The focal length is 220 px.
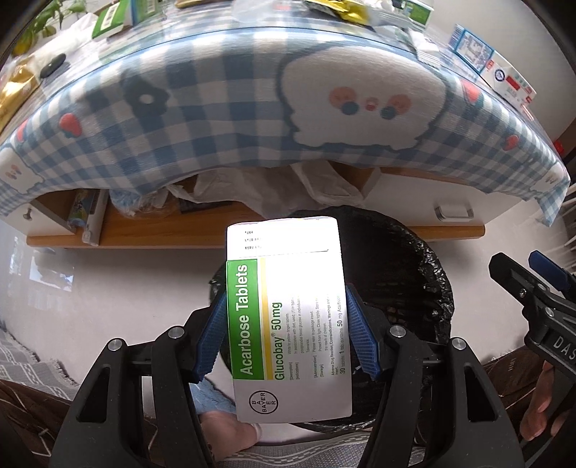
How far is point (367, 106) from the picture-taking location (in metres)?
0.10

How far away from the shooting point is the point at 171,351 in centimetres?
6.3

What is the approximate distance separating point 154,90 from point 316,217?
116 mm

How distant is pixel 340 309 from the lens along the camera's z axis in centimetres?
10.4

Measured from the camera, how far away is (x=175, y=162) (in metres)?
0.14

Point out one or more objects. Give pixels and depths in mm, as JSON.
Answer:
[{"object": "checked-cloth desk", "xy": [223, 118], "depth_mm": 113}, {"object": "white-green box", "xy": [288, 324], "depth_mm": 102}, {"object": "black-lined bin", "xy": [407, 273], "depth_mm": 290}]

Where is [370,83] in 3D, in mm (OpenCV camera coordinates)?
(45, -81, 90)

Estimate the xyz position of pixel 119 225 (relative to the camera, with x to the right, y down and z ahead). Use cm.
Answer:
(-32.5, -2.2, 34.2)

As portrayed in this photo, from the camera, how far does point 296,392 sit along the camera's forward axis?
0.295ft

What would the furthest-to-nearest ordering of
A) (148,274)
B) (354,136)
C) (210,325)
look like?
(148,274)
(354,136)
(210,325)

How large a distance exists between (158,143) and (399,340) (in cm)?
16.9

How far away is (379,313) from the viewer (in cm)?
8.8

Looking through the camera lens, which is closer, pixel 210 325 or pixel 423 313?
pixel 210 325

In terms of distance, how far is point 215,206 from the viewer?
355 mm

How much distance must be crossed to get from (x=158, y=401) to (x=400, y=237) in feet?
0.99

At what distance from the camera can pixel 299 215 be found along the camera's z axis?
0.839 ft

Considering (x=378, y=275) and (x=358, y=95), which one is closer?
(x=358, y=95)

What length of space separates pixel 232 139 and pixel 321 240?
8.5 centimetres
